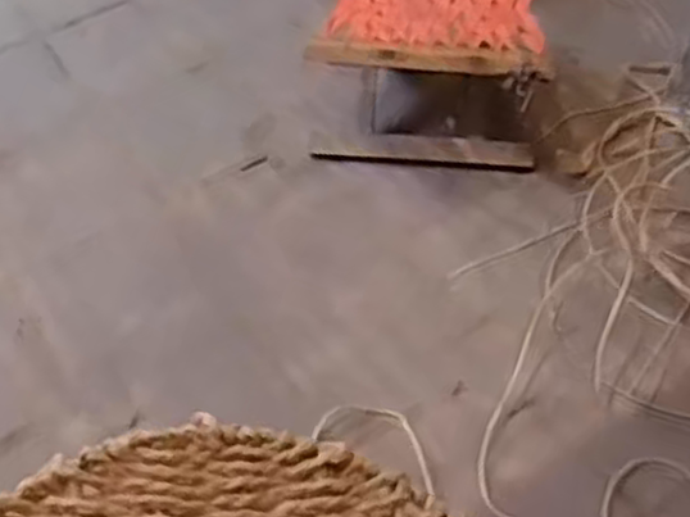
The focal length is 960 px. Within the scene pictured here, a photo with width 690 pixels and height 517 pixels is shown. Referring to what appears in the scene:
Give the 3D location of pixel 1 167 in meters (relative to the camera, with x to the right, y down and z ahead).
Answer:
(-0.455, -0.120, 1.238)

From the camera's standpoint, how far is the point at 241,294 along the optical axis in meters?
1.13

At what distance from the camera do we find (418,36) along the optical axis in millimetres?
1148

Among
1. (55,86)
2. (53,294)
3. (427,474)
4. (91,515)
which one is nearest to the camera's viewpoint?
(91,515)

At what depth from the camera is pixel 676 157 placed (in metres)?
1.19

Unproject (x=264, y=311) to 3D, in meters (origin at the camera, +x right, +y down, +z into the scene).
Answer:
(-0.093, 0.060, 1.115)

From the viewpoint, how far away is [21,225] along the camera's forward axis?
116.0 cm

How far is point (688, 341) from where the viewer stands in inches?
43.55

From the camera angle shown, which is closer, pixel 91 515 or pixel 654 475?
pixel 91 515

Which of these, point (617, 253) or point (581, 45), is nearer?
point (617, 253)

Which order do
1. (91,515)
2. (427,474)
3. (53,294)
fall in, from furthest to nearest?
(53,294)
(427,474)
(91,515)

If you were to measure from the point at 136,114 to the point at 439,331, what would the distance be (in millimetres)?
580

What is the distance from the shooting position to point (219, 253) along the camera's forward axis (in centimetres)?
115.6

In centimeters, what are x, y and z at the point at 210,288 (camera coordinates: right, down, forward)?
(-15.8, 3.5, 112.7)

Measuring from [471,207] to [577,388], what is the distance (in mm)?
273

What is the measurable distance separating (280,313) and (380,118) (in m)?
0.35

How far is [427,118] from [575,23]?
1.125ft

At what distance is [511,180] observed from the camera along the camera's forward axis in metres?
1.25

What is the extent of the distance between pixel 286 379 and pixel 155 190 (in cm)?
31.8

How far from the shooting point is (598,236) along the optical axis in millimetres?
1139

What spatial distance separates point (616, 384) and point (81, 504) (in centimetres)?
82.5

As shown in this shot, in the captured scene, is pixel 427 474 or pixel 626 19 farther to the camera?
pixel 626 19

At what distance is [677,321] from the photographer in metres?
1.12
